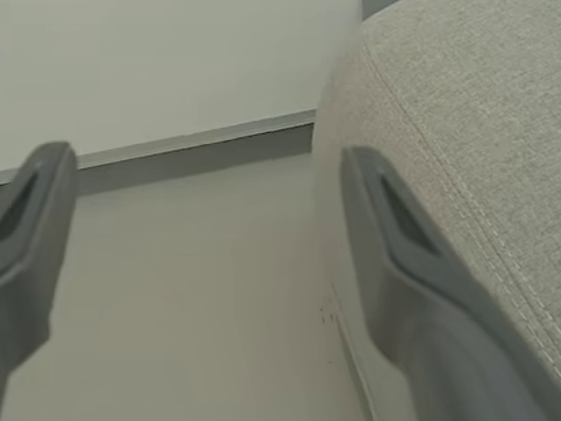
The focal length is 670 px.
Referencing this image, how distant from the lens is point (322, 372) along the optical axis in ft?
2.16

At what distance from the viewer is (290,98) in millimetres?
823

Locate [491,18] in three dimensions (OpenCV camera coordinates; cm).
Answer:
(12.8, -11.8, 41.5)

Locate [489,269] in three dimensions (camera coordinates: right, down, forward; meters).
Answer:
(0.088, 0.024, 0.308)

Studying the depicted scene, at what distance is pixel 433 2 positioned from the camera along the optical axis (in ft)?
1.49

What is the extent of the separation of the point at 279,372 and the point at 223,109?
0.32 metres

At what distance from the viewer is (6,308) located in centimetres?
8.1

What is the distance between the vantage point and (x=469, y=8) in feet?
1.41

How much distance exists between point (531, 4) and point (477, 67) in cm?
6.8

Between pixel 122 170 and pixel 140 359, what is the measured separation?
310 millimetres

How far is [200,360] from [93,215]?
10.53 inches

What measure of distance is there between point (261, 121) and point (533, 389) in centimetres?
77.4

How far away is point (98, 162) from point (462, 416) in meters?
0.80

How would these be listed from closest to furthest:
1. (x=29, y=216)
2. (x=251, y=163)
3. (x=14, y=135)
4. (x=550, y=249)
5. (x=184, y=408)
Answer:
(x=29, y=216) → (x=550, y=249) → (x=184, y=408) → (x=14, y=135) → (x=251, y=163)

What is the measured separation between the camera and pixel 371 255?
9.5 cm

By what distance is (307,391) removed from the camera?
0.65 m

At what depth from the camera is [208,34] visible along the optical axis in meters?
0.74

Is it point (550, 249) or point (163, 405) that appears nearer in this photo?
point (550, 249)

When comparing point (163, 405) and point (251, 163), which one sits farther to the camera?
point (251, 163)

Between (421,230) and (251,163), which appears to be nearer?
(421,230)

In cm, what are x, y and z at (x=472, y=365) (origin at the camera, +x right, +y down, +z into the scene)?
(2.0, 1.6, 7.7)

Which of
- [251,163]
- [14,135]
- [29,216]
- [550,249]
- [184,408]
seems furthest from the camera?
[251,163]

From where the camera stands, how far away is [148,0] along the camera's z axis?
2.308 feet
